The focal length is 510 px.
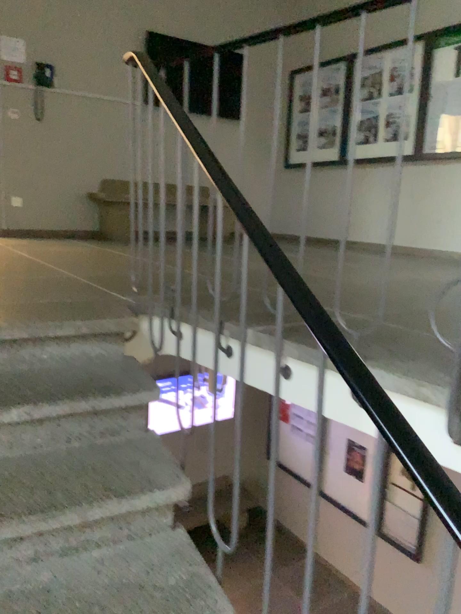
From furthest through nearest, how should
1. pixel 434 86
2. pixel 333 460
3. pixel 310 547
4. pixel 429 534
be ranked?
1. pixel 434 86
2. pixel 310 547
3. pixel 333 460
4. pixel 429 534

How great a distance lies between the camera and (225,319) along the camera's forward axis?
6.81ft

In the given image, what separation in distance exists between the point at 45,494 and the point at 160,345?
0.78 meters

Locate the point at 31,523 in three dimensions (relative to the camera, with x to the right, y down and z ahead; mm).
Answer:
(-476, 535, 1231)

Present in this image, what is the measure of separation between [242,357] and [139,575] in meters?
0.59

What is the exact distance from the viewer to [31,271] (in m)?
2.68

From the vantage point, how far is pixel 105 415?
161 cm

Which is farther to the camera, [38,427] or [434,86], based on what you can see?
[434,86]

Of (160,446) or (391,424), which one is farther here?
(160,446)

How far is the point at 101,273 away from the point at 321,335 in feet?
7.45

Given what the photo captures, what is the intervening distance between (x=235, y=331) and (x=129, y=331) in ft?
1.29

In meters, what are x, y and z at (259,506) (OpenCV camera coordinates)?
(0.07, 0.48, 1.18)

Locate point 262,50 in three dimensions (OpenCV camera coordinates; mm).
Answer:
(101, -787, 1613)

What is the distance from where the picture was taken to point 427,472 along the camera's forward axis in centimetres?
66

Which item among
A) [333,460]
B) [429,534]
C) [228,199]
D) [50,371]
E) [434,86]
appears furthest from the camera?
[434,86]

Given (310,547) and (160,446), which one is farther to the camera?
(160,446)

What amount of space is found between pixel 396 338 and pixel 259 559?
84 centimetres

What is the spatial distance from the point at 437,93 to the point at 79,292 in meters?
3.83

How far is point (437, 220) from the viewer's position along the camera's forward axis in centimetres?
476

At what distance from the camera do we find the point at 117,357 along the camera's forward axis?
1.82 metres

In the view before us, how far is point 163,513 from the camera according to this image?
4.68 ft

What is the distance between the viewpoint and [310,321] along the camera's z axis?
0.85 meters

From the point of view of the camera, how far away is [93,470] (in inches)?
56.3
